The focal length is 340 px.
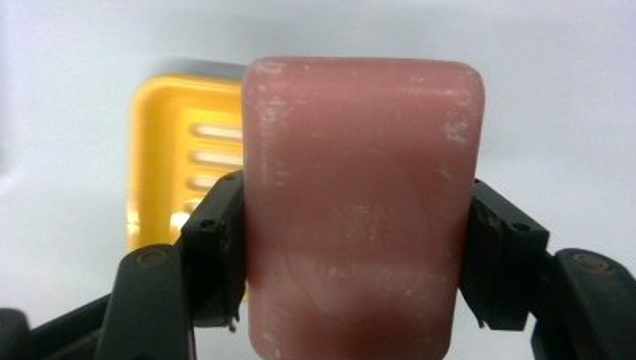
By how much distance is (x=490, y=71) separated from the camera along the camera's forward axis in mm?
217

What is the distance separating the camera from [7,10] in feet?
0.67

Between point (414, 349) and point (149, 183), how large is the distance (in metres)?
0.17

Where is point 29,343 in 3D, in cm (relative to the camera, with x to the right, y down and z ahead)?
(-4.7, 2.6, 5.4)

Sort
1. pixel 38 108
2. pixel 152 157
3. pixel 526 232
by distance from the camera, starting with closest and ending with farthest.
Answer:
pixel 526 232 → pixel 152 157 → pixel 38 108

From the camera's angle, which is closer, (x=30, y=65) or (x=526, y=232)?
(x=526, y=232)

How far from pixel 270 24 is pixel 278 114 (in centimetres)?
16.2

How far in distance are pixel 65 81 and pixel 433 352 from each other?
0.830 feet

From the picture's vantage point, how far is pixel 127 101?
21.7cm

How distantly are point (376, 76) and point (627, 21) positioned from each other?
0.24m

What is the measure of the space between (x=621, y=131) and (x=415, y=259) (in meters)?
0.23

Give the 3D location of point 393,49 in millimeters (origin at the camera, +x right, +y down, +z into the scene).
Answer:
(47, -81, 214)

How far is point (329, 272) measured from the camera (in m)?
0.08

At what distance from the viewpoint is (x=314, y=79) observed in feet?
0.23

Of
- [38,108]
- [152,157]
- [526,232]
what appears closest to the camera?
[526,232]

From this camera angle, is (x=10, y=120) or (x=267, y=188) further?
(x=10, y=120)

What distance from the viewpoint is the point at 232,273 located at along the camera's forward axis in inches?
2.92

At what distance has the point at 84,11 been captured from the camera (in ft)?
0.68

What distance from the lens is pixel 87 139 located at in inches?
8.71

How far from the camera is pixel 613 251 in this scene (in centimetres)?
24.1

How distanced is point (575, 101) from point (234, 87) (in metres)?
0.21

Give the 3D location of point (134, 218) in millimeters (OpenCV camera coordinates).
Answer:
(-106, 22, 194)

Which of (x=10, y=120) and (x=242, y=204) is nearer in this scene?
(x=242, y=204)
